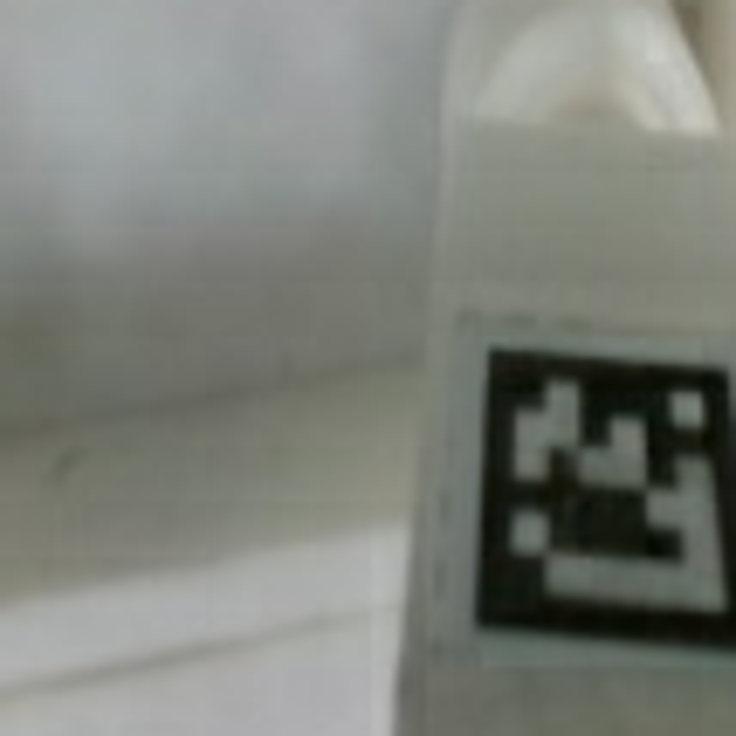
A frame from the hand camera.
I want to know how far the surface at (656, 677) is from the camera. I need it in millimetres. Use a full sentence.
The range from the camera to the surface at (656, 677) is 71mm.

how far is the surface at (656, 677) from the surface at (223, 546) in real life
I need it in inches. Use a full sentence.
The vector from the surface at (223, 546) to the surface at (656, 677) has a length of 3.1in.

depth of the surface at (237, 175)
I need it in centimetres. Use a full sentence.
In this image, the depth of the surface at (237, 175) is roughly 15.1cm.

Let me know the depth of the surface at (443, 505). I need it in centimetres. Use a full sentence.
The surface at (443, 505) has a depth from the camera of 8.1cm.

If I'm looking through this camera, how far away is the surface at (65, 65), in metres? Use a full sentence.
The estimated depth of the surface at (65, 65) from the camera is 0.148m.

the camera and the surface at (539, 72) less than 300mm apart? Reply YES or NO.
YES

